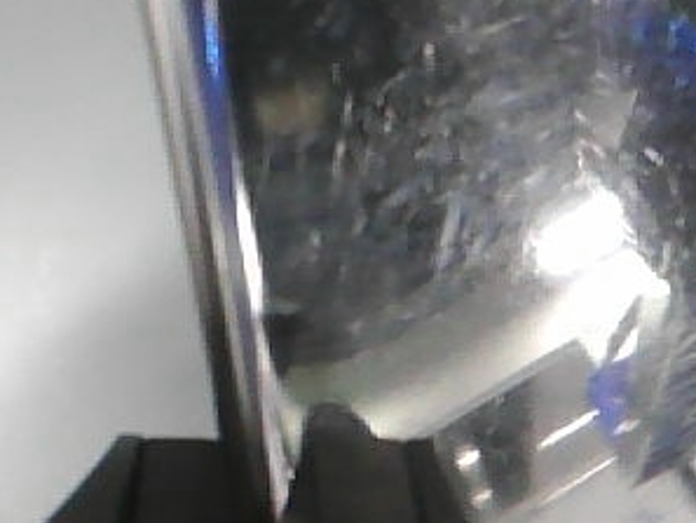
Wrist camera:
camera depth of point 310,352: 0.172 m
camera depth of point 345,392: 0.176 m
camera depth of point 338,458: 0.110 m
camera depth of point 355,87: 0.172 m
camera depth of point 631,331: 0.202 m
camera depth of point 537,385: 0.201 m
